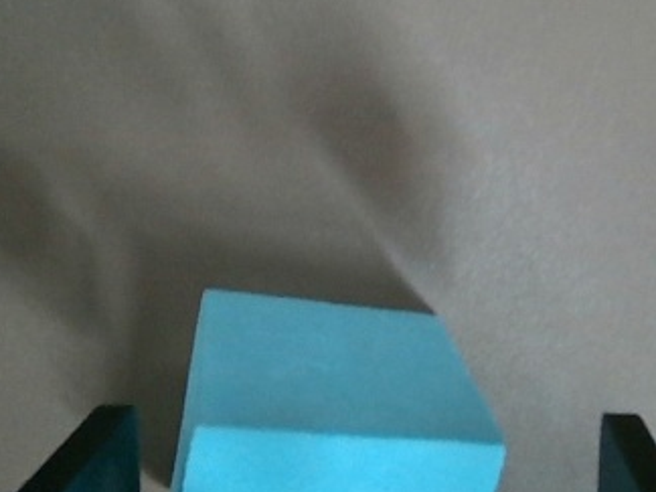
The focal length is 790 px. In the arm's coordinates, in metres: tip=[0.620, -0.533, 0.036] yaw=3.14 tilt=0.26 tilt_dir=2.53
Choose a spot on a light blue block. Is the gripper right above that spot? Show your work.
Light blue block: pixel (339, 466)
Going straight down, the gripper lands at: (370, 452)
Gap right in the image ~ -0.008 m
Gap up in the image ~ 0.009 m
Image right, in the arm's axes = (cos(yaw), sin(yaw)) = (cos(3.14), sin(3.14)) = (-1.000, 0.002)
Image up, in the arm's axes = (-sin(yaw), cos(yaw)) = (-0.002, -1.000)
Move = gap right * image right + gap up * image up = -0.008 * (-1.000, 0.002) + 0.009 * (-0.002, -1.000) = (0.008, -0.009) m
New position = tip + move = (0.620, -0.533) + (0.008, -0.009) = (0.628, -0.542) m
Distance to move = sqrt(0.008**2 + (-0.009)**2) = 0.012 m
Lined up (within 0.02 m)? 0.012 < 0.02, so yes
